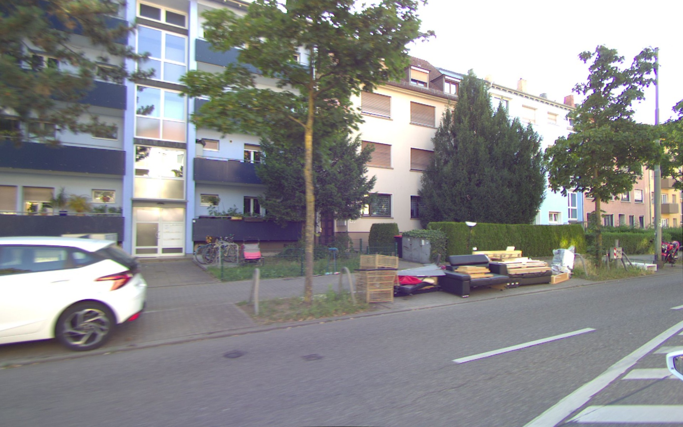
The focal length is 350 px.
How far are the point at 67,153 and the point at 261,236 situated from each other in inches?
340

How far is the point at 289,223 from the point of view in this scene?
18738mm

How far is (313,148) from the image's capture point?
840 cm

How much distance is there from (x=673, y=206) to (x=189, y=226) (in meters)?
54.3

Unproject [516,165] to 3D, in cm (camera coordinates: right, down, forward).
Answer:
(949, -269, 1929)

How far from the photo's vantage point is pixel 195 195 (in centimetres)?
1749

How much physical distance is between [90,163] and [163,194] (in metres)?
3.15

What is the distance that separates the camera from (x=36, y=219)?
13.6 m

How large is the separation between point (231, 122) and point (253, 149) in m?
13.8

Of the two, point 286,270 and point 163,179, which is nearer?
point 286,270

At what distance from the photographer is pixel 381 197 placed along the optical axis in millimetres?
22102

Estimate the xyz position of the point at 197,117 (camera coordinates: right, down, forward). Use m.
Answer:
(-2.37, -1.53, 5.66)

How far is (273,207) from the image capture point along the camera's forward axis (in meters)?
14.1

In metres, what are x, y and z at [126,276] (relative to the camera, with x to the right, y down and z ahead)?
(-3.21, 0.86, 5.16)

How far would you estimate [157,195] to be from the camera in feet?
54.9

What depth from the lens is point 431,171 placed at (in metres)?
22.2

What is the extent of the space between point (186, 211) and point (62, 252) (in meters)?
12.1

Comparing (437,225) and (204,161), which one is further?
(204,161)

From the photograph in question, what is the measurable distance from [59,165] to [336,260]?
38.4 feet

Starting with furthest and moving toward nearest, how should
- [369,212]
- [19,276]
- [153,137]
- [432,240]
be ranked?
[369,212], [153,137], [432,240], [19,276]

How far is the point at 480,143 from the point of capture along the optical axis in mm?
19110

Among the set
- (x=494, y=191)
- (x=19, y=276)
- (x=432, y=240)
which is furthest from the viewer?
(x=494, y=191)

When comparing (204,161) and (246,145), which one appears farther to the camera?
(246,145)
